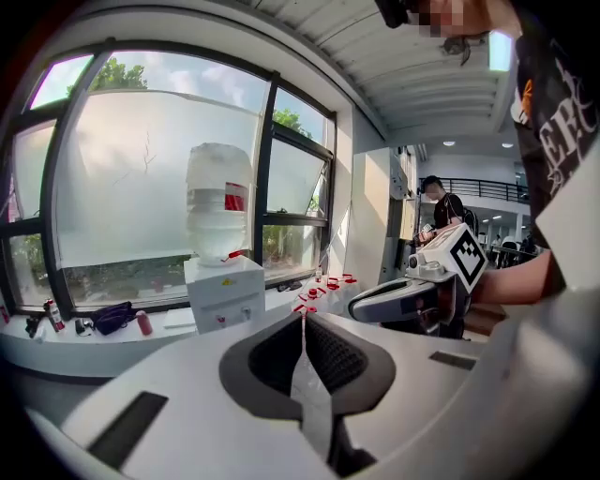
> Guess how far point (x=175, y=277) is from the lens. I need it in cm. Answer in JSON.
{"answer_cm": 86}
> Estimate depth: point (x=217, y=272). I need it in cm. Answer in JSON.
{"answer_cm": 47}
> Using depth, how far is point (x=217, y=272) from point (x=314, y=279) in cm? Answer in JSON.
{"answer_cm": 124}
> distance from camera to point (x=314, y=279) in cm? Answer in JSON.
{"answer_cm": 158}
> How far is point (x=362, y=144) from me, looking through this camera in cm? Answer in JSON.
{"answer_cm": 155}
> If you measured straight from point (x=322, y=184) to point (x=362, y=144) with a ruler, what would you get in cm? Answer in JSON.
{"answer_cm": 77}
